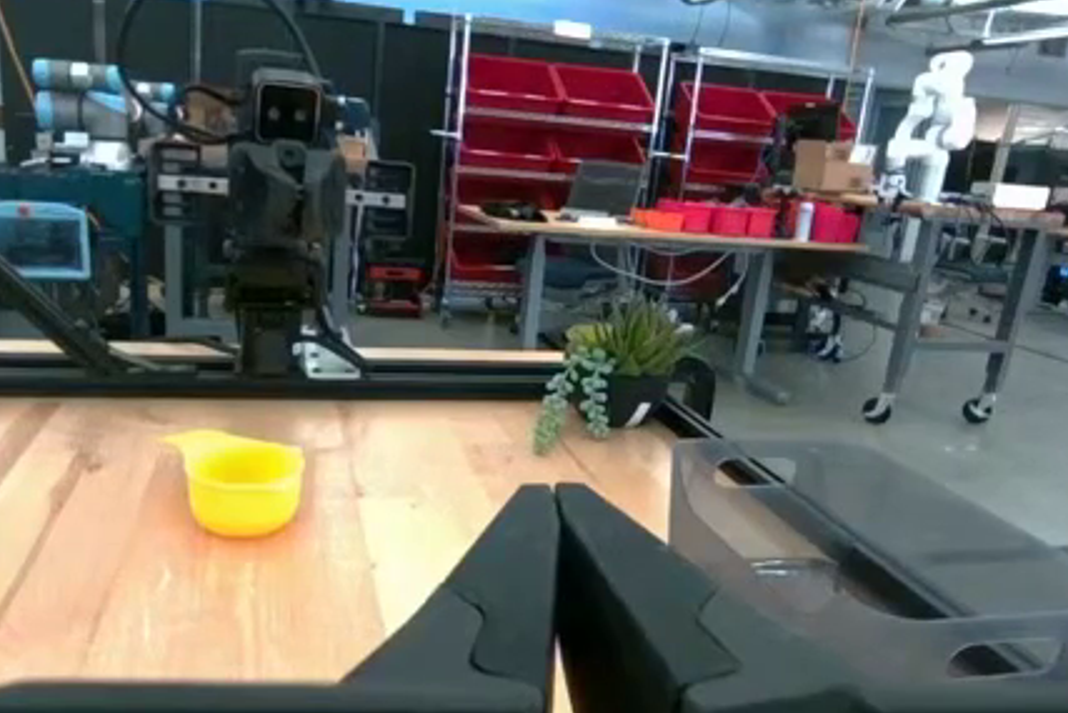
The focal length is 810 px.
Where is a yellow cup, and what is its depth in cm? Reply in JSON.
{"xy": [246, 471], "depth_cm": 51.0}
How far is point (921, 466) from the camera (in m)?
2.926
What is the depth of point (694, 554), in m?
0.446
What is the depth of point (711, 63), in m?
4.583
